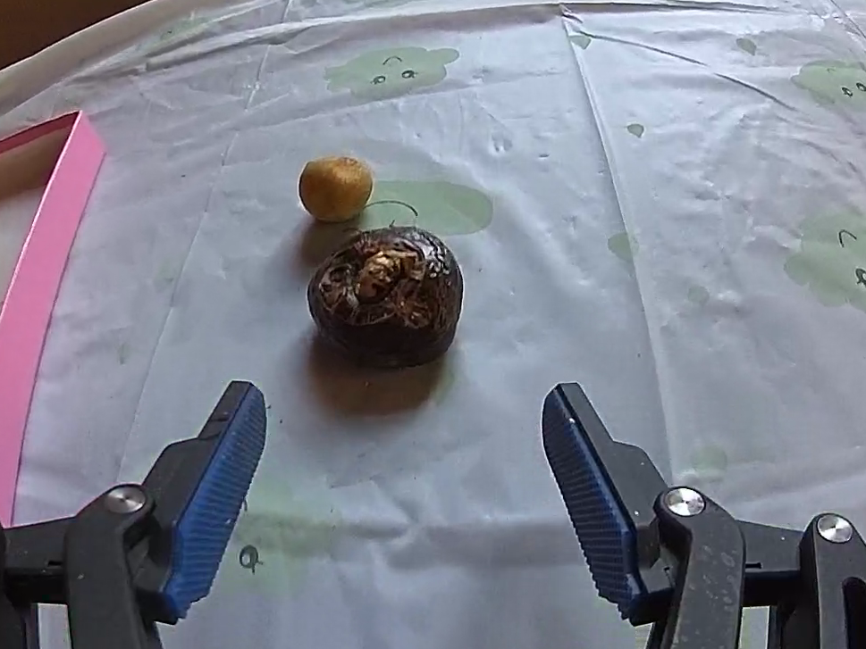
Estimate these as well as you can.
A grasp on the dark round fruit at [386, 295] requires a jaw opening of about 4.6 centimetres.
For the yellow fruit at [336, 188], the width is 2.8 centimetres.
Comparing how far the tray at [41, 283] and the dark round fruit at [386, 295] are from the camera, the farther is the tray.
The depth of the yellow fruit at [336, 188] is 19.3 centimetres.
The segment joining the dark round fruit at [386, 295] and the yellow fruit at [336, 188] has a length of 5.5 centimetres.
